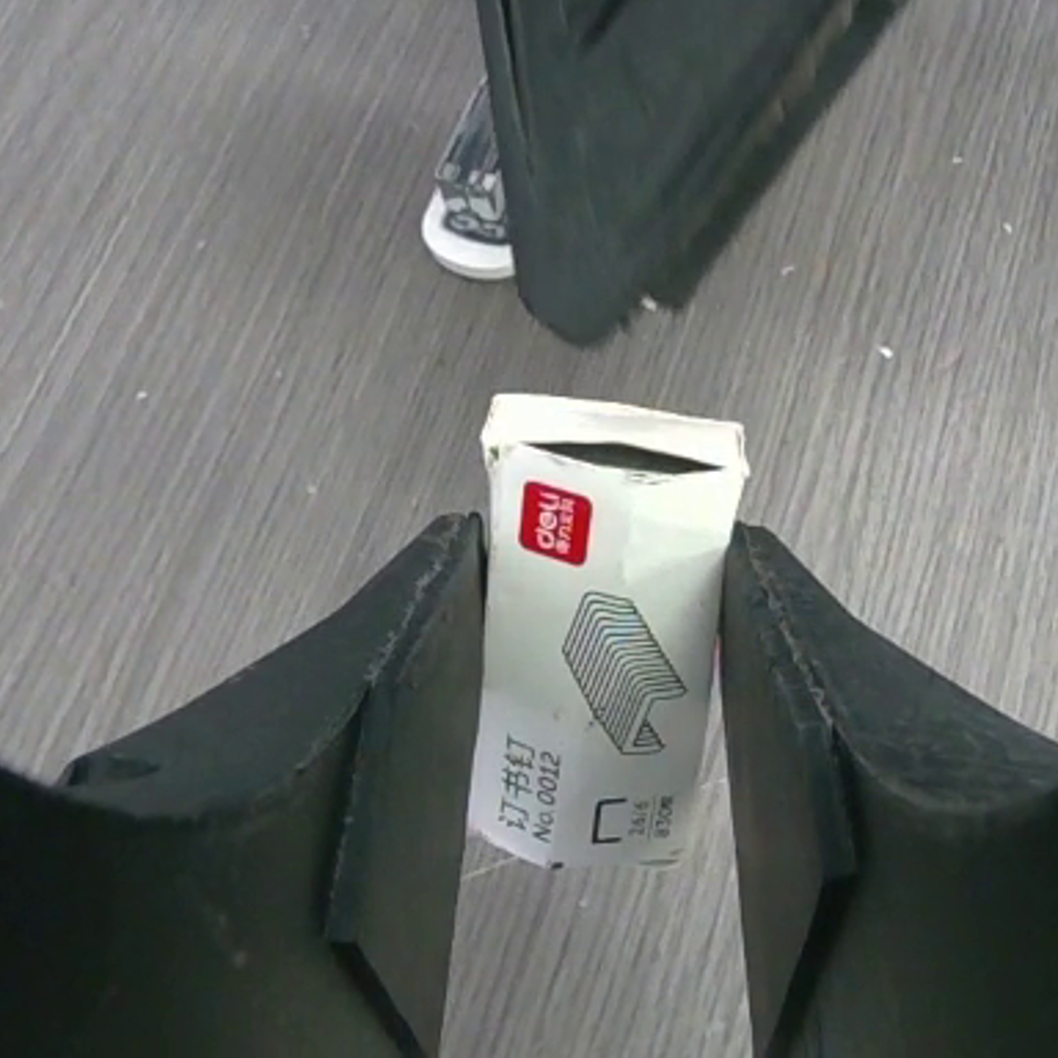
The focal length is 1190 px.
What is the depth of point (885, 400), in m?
0.29
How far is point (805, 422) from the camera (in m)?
0.29
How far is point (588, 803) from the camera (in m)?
0.14
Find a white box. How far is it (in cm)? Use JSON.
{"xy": [613, 478], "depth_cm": 12.9}
